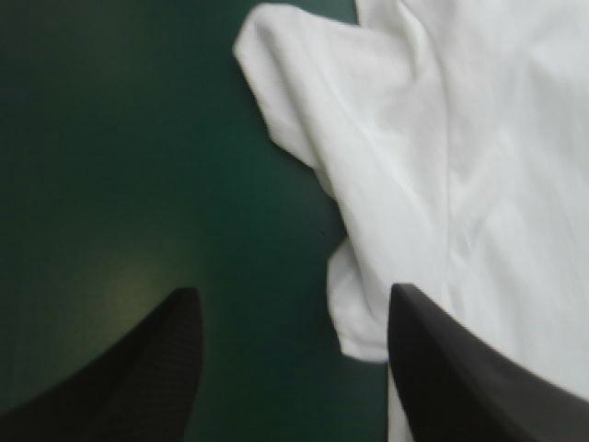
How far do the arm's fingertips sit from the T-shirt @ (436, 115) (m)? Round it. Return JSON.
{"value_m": 0.15}
